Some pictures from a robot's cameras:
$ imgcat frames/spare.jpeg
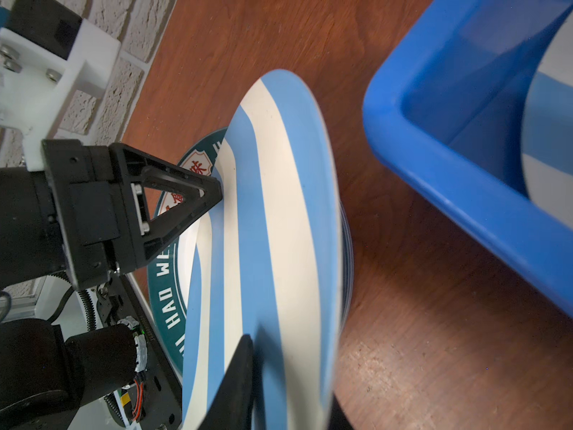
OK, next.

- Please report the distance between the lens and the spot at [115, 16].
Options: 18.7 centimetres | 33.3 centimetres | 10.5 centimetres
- 33.3 centimetres
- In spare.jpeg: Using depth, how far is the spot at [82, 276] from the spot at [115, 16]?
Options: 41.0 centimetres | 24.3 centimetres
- 41.0 centimetres
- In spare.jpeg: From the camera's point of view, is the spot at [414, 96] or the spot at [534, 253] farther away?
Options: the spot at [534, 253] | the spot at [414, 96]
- the spot at [414, 96]
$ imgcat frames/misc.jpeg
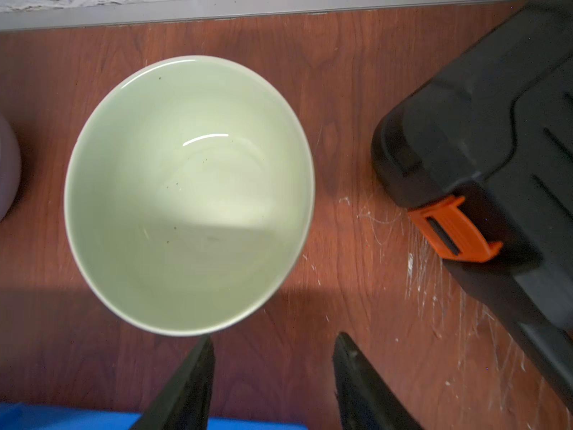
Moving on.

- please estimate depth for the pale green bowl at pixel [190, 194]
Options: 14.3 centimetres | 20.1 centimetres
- 20.1 centimetres
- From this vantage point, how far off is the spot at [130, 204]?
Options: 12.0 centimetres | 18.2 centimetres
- 18.2 centimetres
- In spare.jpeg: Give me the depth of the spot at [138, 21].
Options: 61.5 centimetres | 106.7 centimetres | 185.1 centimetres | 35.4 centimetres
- 35.4 centimetres
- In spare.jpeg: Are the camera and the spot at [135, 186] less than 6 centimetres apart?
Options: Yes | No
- No
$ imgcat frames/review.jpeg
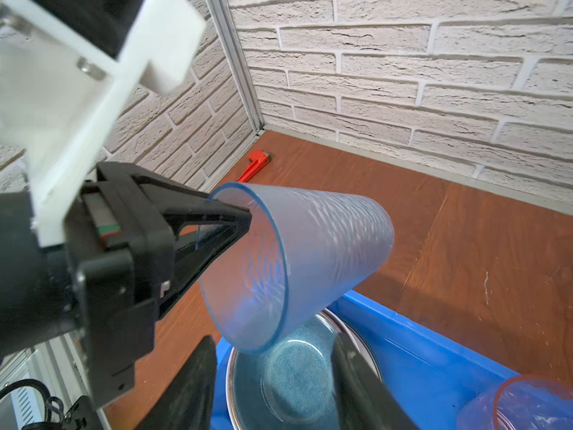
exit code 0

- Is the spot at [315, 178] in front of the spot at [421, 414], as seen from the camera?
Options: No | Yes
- No
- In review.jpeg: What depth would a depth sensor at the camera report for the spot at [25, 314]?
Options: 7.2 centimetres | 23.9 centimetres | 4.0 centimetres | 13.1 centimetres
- 7.2 centimetres
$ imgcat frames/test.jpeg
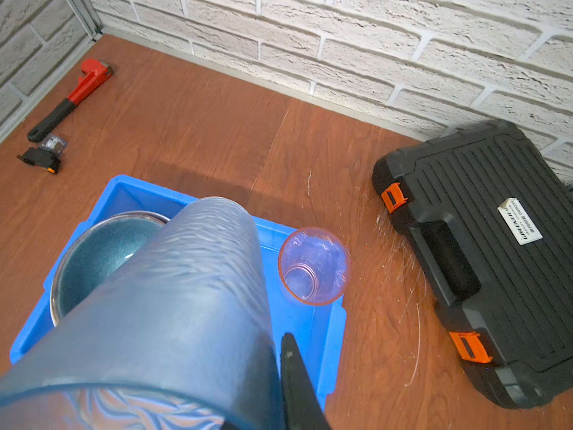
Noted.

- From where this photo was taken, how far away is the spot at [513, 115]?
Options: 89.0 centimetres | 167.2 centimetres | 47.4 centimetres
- 47.4 centimetres
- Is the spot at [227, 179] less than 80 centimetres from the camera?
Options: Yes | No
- Yes
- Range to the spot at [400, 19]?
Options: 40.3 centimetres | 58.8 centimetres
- 40.3 centimetres
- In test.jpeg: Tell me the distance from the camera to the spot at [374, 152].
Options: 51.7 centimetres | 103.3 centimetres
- 51.7 centimetres
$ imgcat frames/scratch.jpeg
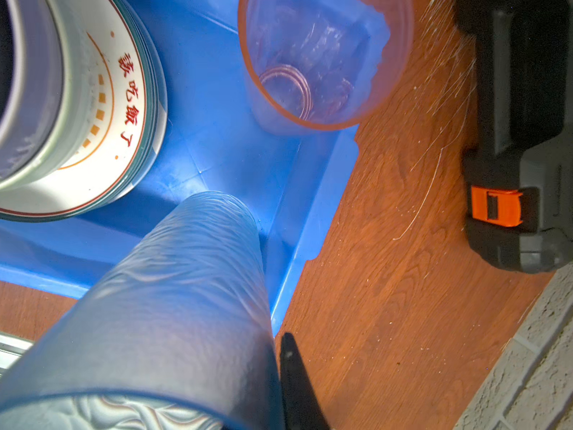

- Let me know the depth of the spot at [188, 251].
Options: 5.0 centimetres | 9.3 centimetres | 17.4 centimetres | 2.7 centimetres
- 9.3 centimetres
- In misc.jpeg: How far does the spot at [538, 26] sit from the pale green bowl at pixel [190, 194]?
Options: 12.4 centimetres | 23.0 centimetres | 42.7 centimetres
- 23.0 centimetres
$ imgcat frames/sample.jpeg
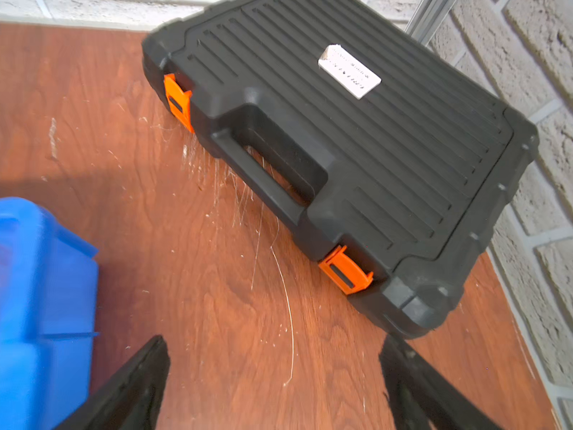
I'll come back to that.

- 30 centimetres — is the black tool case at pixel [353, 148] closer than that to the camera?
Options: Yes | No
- Yes
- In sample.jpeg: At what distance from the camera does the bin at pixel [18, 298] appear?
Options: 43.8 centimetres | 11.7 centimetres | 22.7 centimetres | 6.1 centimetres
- 11.7 centimetres
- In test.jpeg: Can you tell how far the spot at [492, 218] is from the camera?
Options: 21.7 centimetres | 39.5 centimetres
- 39.5 centimetres
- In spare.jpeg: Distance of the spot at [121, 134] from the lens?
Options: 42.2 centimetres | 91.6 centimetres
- 42.2 centimetres
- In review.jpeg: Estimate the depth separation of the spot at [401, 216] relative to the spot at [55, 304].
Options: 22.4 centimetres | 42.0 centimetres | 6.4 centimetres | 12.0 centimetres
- 42.0 centimetres
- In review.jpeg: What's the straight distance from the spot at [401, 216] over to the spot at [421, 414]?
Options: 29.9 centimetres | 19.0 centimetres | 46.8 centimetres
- 29.9 centimetres
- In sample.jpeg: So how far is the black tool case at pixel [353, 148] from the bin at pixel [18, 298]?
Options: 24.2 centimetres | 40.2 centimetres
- 24.2 centimetres
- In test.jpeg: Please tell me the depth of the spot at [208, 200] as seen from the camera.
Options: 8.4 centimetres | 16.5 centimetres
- 16.5 centimetres
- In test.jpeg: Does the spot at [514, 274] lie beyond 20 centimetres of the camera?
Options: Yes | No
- Yes
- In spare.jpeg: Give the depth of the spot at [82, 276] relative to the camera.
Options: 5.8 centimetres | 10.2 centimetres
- 10.2 centimetres
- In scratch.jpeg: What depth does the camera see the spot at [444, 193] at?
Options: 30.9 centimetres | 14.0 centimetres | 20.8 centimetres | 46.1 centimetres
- 30.9 centimetres
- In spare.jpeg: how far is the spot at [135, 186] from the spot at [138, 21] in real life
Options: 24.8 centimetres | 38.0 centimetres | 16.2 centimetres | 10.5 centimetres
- 38.0 centimetres
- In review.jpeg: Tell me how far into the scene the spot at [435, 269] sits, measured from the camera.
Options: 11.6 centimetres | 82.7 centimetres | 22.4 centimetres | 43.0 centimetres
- 43.0 centimetres
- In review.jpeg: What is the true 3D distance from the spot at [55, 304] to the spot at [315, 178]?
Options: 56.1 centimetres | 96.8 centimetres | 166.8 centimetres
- 56.1 centimetres
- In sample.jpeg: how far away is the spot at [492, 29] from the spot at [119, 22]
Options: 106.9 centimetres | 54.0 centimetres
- 54.0 centimetres
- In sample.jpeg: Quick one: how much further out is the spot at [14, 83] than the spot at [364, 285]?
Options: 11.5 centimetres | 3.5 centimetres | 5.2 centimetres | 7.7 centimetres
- 7.7 centimetres
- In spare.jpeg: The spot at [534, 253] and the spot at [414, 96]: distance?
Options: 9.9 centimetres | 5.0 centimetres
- 5.0 centimetres
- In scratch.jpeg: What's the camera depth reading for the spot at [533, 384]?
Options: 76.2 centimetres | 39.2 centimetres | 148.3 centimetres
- 39.2 centimetres
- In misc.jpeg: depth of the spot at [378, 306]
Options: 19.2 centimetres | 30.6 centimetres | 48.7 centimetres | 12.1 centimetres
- 19.2 centimetres
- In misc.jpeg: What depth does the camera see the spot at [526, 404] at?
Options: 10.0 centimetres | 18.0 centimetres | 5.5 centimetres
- 18.0 centimetres
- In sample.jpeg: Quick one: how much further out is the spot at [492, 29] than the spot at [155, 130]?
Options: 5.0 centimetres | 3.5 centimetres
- 5.0 centimetres
